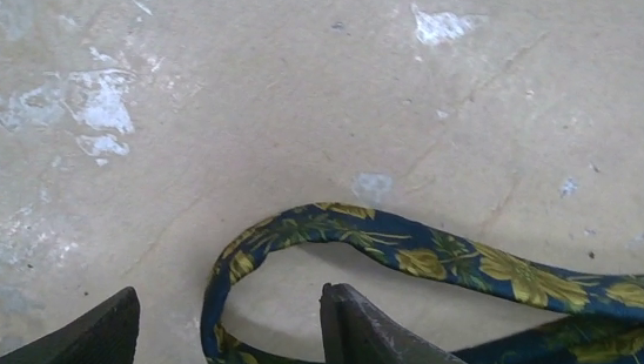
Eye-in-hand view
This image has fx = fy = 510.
the camera and the surface at (337, 69) more than 50 cm apart? Answer yes or no. Answer: no
what is distance between the surface at (460, 100) and the surface at (453, 62)
Use cm. Digits only. Answer: 1.5
Camera distance of the surface at (460, 100) in cm? Digits only. Answer: 21.4
